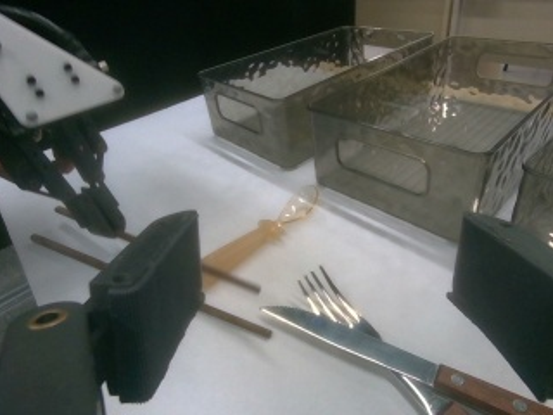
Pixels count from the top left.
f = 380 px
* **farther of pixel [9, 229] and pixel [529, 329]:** pixel [9, 229]
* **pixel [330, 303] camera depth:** 10 inches
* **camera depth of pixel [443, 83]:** 19 inches
